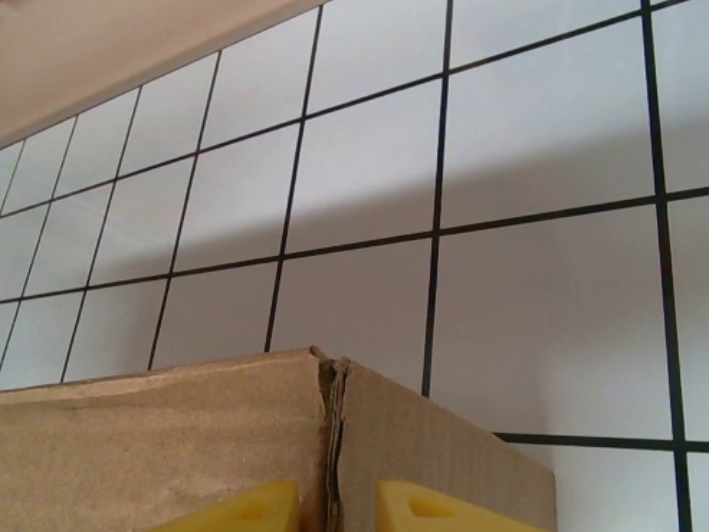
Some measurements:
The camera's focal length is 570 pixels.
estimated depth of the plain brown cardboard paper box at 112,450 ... 13 cm
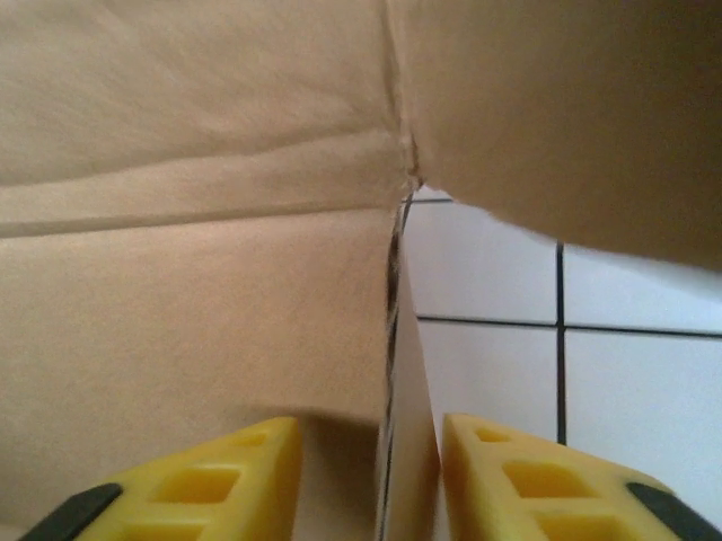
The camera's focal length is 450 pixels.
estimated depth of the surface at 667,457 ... 18 cm
